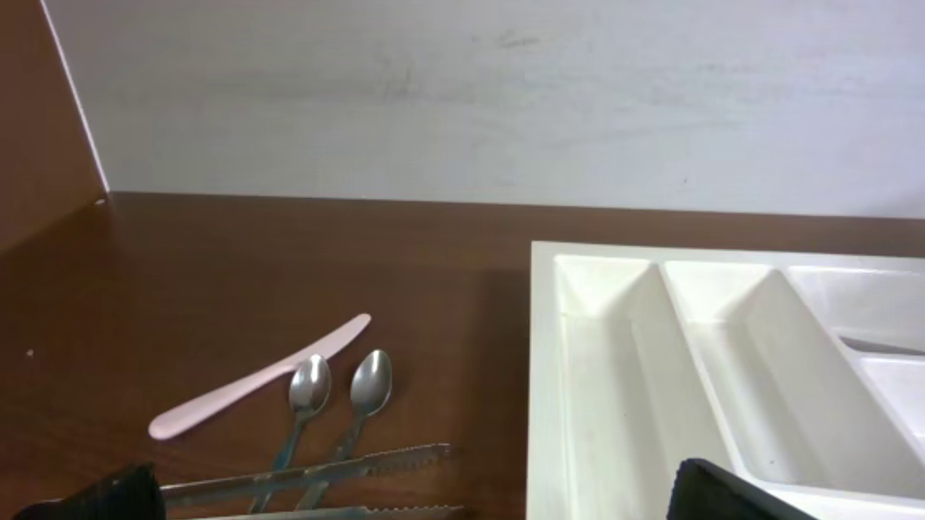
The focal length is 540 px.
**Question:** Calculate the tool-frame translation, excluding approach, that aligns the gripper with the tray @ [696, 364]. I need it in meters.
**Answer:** Shift 0.155m right and 0.093m down.

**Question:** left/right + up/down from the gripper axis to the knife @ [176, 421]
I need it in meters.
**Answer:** Shift 0.156m left and 0.149m down.

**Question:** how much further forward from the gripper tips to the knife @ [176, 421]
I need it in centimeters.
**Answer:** Looks like 20.4cm.

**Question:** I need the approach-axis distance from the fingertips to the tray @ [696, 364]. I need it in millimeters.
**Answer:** I'd say 185mm.

